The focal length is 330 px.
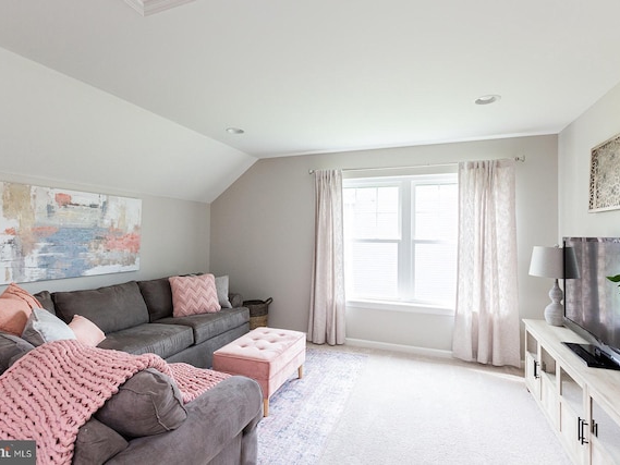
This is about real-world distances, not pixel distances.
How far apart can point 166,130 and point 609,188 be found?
3.76m

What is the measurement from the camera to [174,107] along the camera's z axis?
2793 mm

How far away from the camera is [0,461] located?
113 cm

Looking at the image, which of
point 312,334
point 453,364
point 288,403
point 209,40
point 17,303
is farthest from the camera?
point 312,334

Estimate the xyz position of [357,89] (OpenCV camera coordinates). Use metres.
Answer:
(0.35, -1.05, 2.43)

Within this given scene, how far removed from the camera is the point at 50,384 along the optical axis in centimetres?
117

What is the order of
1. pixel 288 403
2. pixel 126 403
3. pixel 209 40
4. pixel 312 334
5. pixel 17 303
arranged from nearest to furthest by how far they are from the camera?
pixel 126 403 → pixel 209 40 → pixel 17 303 → pixel 288 403 → pixel 312 334

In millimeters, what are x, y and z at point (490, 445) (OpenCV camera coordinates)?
(1206, 1425, 2203)

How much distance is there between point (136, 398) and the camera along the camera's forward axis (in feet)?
3.88

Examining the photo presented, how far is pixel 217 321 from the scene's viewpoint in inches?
138

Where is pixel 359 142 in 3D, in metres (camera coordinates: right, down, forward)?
(0.57, -1.05, 3.83)

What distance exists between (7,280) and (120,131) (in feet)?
5.09

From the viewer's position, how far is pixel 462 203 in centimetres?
365

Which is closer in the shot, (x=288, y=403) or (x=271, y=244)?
(x=288, y=403)

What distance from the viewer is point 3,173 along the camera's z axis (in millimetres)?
2716

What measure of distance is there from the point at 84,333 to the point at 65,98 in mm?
1750

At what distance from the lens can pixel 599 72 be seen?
7.00ft

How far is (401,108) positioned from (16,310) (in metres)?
3.19

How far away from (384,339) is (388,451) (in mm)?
1963

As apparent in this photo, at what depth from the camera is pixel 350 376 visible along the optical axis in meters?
3.26

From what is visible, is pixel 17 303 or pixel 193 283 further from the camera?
pixel 193 283

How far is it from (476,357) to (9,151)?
15.5 feet

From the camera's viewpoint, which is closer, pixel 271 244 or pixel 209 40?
pixel 209 40
